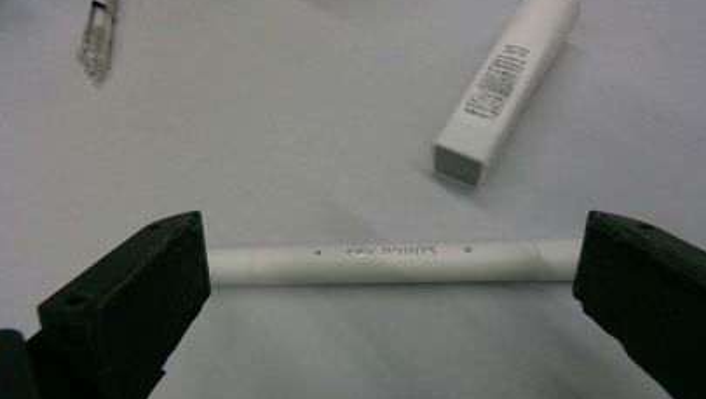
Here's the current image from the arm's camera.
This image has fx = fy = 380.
Operator: Depth-wise, how much farther is the surface at (25, 298) than the white marker seen at (379, 263) (inches)? No need to be exact. Tell me briefly.
Robot: 1 in farther.
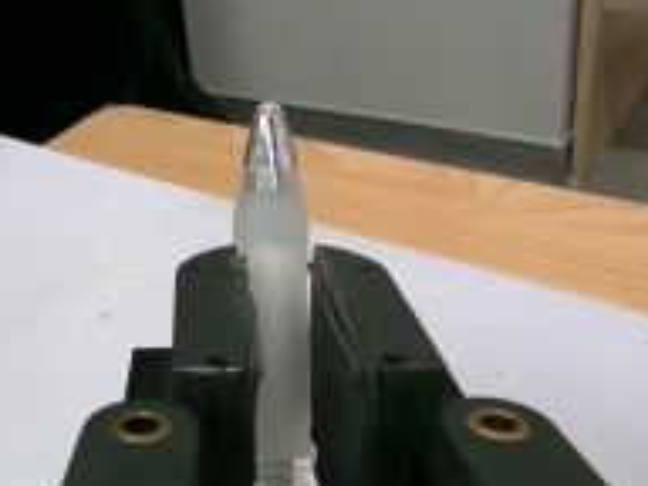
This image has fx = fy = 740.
Operator: Depth-wise, how much farther is the surface at (376, 231) than the pen seen at (275, 298) (inches)? No need to be exact. Tell me briefly.
Robot: 11 in farther.
